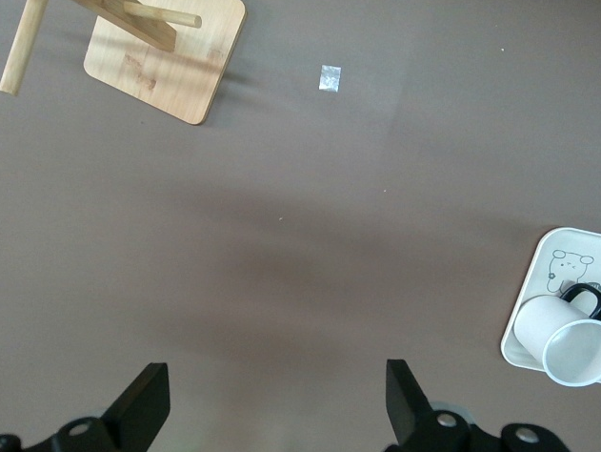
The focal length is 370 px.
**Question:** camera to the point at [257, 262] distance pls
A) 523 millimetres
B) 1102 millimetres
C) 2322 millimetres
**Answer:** A

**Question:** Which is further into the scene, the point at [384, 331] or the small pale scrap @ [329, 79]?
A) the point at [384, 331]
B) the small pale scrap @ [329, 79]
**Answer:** A

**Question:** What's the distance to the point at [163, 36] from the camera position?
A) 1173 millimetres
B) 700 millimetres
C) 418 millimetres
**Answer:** C

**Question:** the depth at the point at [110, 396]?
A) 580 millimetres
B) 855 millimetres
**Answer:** A

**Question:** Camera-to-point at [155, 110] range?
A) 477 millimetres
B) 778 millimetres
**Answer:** A

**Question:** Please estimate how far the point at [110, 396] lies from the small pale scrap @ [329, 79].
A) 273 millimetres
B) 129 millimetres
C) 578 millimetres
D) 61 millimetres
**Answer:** C

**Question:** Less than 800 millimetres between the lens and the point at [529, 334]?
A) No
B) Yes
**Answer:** B

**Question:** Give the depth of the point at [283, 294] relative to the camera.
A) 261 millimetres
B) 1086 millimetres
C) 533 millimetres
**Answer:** C

